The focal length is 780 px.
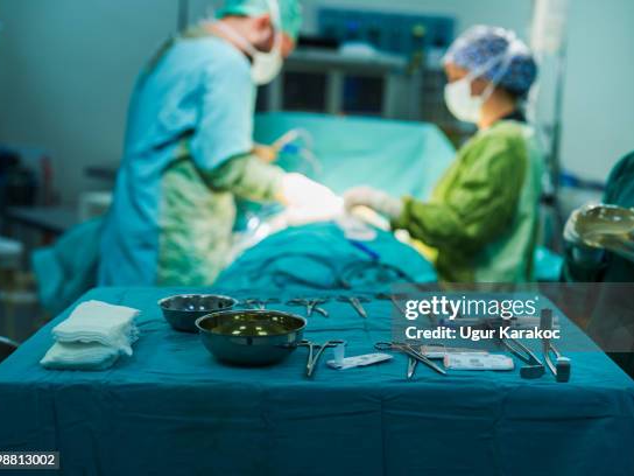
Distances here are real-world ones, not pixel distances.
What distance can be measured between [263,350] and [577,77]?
427 centimetres

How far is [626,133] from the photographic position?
12.0ft

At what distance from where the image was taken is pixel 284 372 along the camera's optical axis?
4.38 ft

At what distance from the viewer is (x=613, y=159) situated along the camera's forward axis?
4197 mm

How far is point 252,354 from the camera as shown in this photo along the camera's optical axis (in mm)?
1328

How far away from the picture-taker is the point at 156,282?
299cm

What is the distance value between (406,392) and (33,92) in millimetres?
4933

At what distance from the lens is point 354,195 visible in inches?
118

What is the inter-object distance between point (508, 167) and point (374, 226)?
52cm

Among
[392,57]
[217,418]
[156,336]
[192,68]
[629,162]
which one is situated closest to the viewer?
[217,418]

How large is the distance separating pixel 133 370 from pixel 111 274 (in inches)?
70.3

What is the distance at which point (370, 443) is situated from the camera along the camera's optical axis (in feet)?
4.23

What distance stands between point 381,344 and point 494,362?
23 centimetres

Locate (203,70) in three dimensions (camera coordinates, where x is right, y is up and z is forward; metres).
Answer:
(-0.43, 0.63, 2.93)

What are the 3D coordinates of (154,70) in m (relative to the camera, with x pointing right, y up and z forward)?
(-0.63, 0.65, 3.01)

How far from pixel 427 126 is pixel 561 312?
249 centimetres

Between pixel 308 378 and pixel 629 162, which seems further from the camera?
pixel 629 162

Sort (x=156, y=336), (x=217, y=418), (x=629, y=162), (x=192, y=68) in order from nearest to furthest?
(x=217, y=418) < (x=156, y=336) < (x=629, y=162) < (x=192, y=68)

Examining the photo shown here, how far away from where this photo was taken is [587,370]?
1.38 m

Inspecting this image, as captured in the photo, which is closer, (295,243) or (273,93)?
(295,243)

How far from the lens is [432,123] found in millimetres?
4885

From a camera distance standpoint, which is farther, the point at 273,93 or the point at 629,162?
the point at 273,93

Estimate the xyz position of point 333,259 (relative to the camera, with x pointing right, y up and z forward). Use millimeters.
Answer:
(52, -66, 2396)
